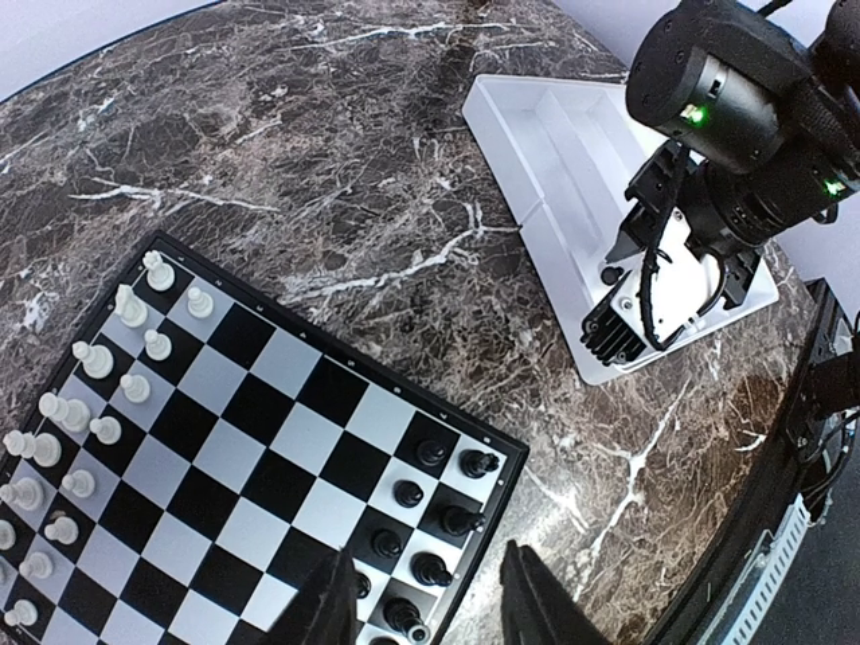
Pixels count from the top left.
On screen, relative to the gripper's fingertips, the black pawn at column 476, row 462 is higher.
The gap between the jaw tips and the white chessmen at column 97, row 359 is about 9.0 inches.
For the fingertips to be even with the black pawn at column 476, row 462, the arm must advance 5.4 inches.
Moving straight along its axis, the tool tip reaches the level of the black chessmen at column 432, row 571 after 3.6 inches.
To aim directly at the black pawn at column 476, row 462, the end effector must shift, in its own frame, down.
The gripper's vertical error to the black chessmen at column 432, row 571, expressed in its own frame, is 5.1 inches down.
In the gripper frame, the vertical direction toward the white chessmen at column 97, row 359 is down.
